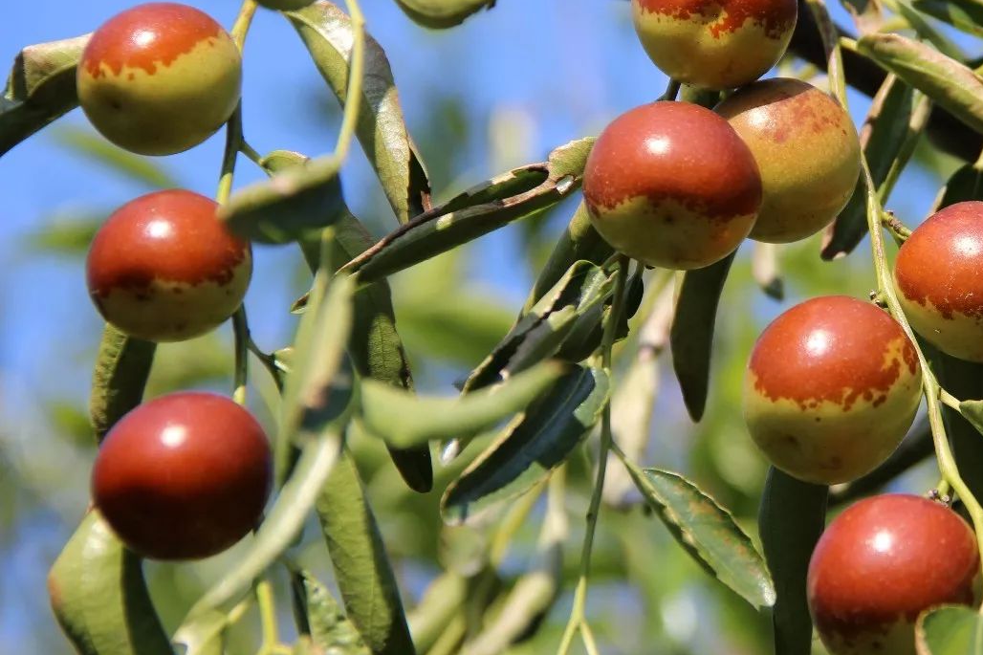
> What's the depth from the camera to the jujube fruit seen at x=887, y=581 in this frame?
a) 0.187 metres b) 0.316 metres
b) 0.316 metres
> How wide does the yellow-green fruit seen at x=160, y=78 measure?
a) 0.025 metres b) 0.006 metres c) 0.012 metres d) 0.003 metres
a) 0.025 metres
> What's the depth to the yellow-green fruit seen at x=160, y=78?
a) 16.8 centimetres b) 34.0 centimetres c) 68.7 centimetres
b) 34.0 centimetres
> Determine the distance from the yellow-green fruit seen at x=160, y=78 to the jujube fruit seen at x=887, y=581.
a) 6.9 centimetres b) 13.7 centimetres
b) 13.7 centimetres
